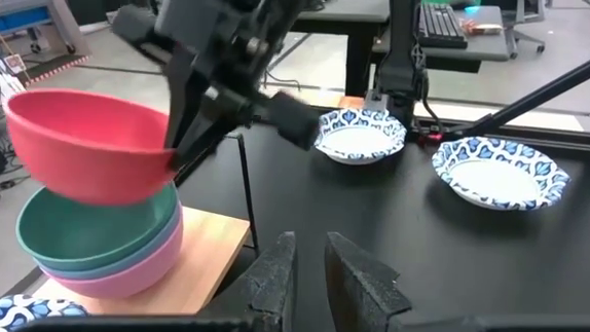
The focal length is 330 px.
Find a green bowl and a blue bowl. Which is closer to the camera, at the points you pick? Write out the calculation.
Green bowl: pixel (77, 235), depth ≈ 36.7 cm
Blue bowl: pixel (94, 273), depth ≈ 29.5 cm
Compare the depths: 29.5 < 36.7
Answer: blue bowl
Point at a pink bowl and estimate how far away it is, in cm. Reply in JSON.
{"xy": [132, 281], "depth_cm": 32.0}
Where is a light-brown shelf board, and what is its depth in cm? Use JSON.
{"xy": [180, 294], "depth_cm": 37.3}
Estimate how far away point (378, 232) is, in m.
0.488
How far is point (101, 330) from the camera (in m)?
0.035
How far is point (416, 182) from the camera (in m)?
0.574
